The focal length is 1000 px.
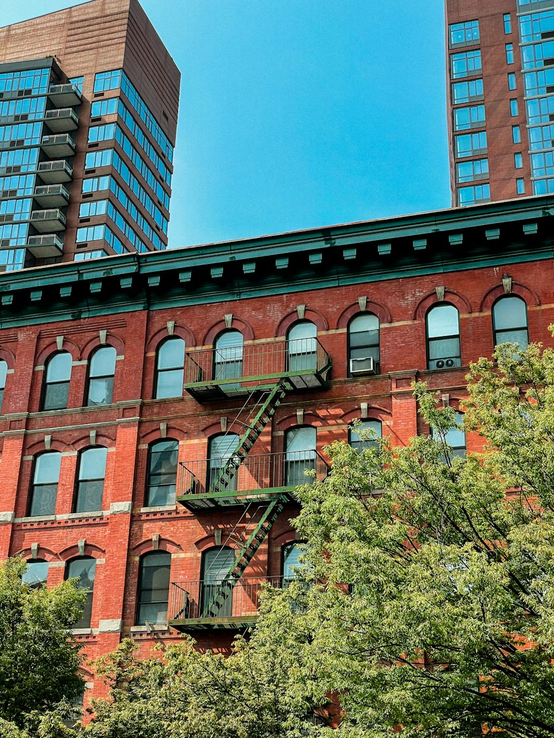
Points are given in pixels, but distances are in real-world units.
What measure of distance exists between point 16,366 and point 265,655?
16.1 metres

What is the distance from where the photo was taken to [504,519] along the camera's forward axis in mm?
18234

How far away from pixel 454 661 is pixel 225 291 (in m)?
17.6

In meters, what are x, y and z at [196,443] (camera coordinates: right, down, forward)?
(-2.42, 2.25, 30.25)

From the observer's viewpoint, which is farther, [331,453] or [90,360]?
[90,360]

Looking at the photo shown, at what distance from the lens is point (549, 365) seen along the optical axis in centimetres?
1992

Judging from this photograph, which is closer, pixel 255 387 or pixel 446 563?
pixel 446 563

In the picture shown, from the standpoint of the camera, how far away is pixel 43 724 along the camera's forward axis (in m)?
21.0

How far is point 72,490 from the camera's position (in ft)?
102

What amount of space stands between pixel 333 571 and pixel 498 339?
12431 millimetres

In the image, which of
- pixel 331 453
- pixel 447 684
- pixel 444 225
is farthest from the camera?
pixel 444 225

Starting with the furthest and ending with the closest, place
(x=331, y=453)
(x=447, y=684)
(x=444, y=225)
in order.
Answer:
(x=444, y=225) > (x=331, y=453) > (x=447, y=684)

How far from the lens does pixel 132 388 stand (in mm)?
31703

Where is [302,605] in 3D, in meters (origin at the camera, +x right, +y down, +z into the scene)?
(0.55, 5.21, 21.98)

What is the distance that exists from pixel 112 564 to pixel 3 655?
664 cm

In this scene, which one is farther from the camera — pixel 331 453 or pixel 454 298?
pixel 454 298

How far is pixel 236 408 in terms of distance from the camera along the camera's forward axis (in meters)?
30.2

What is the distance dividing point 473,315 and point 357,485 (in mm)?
10464

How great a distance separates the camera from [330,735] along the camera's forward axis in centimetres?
1756

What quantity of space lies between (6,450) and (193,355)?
691cm

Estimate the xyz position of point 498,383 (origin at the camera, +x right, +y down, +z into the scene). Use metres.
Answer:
(4.70, 0.32, 21.19)

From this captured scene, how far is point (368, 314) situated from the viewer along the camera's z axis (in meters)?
30.4

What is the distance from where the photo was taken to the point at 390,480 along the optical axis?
19.8 metres
